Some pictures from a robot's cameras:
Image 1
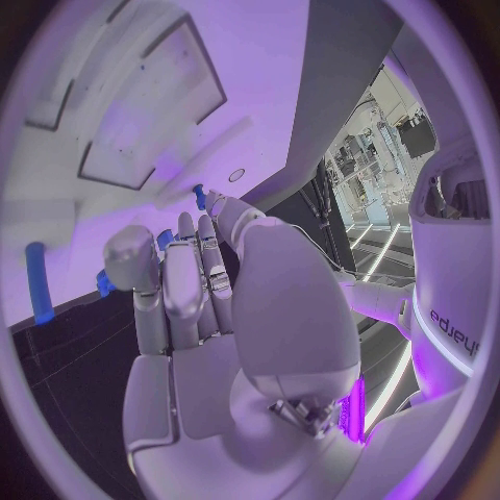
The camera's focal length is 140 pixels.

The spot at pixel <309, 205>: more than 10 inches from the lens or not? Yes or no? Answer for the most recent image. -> yes
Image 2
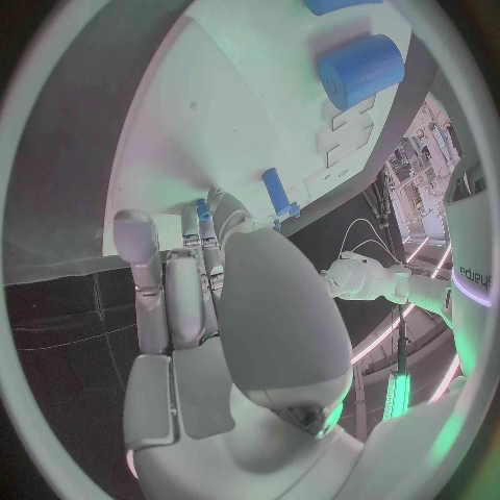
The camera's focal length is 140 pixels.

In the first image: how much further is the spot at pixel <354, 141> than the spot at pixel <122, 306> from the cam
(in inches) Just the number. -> 61.5
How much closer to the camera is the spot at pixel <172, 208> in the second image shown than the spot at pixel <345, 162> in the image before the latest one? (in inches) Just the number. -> 94.8
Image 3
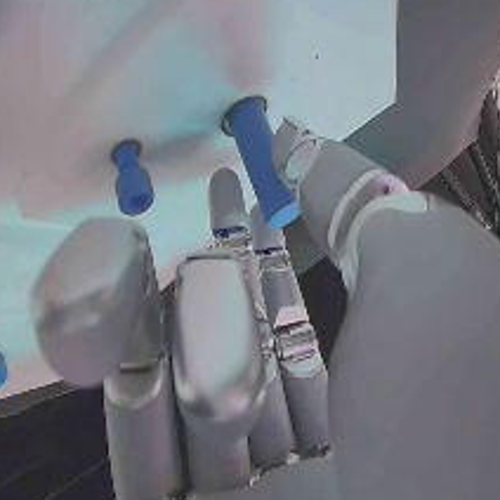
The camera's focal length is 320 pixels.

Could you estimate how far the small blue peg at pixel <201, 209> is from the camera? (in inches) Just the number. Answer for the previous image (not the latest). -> 5.1
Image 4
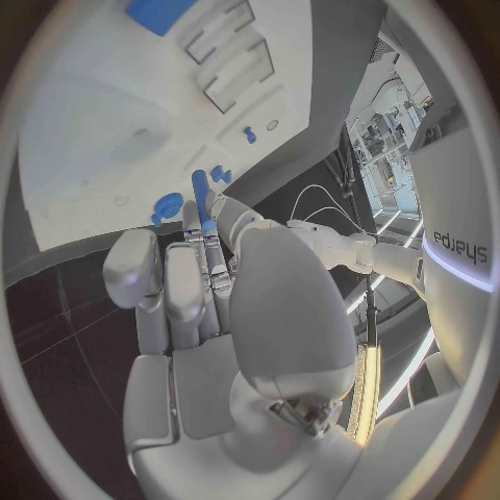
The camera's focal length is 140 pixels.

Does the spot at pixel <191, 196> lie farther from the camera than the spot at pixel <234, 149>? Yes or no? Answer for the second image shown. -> yes
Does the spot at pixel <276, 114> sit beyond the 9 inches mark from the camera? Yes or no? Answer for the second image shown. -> no
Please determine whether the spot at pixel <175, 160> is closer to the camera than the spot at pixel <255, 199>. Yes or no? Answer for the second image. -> yes
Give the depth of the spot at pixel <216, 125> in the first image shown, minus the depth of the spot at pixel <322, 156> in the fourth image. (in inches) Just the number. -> -17.8
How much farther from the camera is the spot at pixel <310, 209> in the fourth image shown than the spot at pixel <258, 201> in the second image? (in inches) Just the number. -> 18.2
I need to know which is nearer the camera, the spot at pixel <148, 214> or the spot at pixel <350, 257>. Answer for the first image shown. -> spot at pixel <148, 214>
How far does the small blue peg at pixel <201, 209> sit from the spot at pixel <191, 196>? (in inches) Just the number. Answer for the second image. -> 0.6
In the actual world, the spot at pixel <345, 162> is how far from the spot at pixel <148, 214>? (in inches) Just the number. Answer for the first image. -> 147.9
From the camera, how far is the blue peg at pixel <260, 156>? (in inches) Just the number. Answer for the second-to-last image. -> 5.0
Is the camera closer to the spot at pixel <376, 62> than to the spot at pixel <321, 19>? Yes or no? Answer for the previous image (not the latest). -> no
